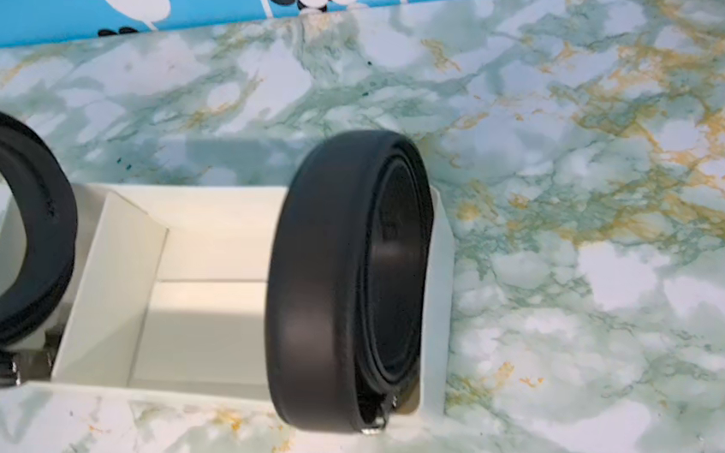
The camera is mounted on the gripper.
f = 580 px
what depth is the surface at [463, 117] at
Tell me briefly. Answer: About 16.4 inches.
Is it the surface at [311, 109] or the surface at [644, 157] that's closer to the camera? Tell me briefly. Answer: The surface at [644, 157], it seems.
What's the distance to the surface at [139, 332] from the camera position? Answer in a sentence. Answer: It's roughly 16.2 inches from the lens.
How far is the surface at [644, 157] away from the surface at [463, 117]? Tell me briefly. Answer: Best guess: 5.0 inches.
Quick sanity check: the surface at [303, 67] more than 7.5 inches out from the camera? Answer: Yes.
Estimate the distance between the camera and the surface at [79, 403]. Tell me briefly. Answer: About 16.0 inches.
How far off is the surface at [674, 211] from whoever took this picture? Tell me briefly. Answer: Close to 13.8 inches.
